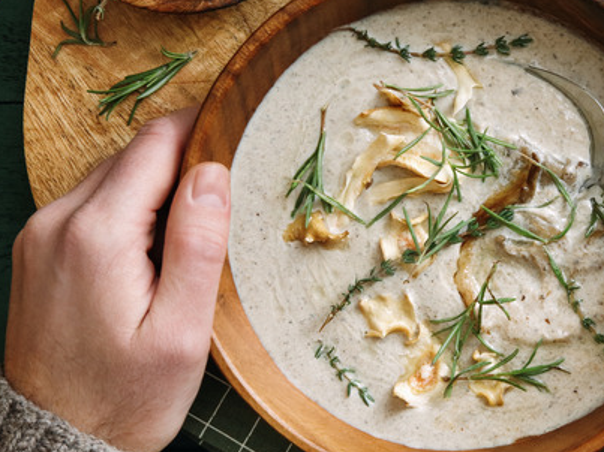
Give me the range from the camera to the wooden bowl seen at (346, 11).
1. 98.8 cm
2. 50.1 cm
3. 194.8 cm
2
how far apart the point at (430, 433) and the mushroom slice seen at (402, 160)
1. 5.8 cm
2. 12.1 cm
2
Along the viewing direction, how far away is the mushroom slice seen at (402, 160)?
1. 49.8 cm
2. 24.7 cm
1
